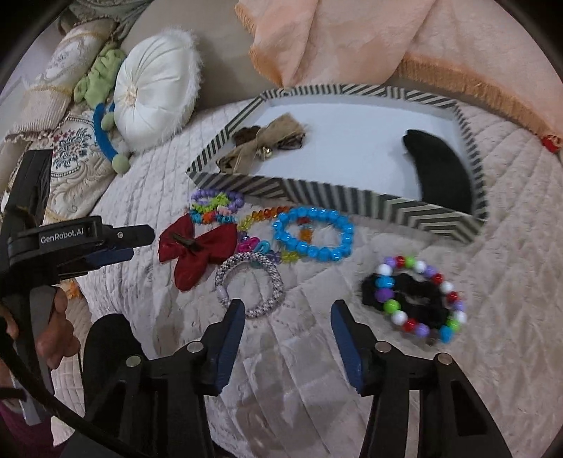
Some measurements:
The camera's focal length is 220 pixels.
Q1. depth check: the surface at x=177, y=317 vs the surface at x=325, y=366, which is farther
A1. The surface at x=177, y=317.

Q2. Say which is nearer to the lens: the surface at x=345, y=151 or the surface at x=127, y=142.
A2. The surface at x=345, y=151.

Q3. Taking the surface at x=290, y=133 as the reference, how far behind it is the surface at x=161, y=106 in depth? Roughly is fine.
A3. 140 millimetres.

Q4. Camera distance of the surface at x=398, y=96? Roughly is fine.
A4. 227 millimetres.

